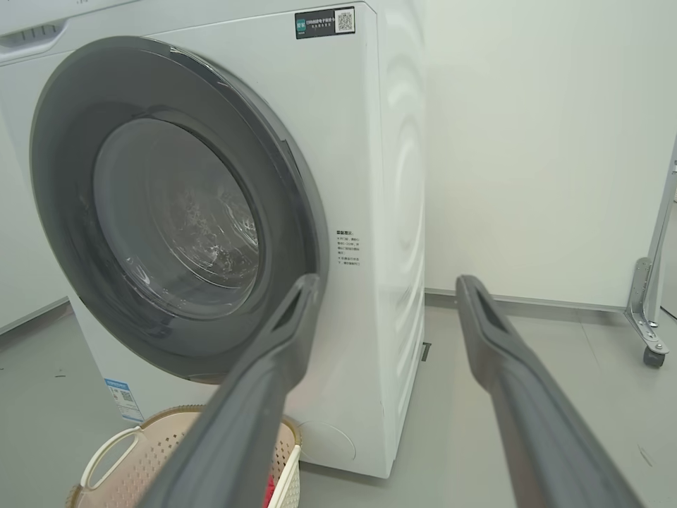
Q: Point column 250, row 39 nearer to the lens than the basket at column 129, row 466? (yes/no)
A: yes
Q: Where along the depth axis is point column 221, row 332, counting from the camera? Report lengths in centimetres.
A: Roughly 54.0 centimetres from the viewpoint.
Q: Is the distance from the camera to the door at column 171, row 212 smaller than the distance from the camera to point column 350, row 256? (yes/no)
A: no
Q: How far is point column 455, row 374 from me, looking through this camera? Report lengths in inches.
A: That's 32.6 inches.
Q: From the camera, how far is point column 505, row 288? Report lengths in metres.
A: 1.000 metres, roughly.
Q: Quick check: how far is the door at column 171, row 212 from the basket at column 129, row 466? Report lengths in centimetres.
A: approx 41.8 centimetres
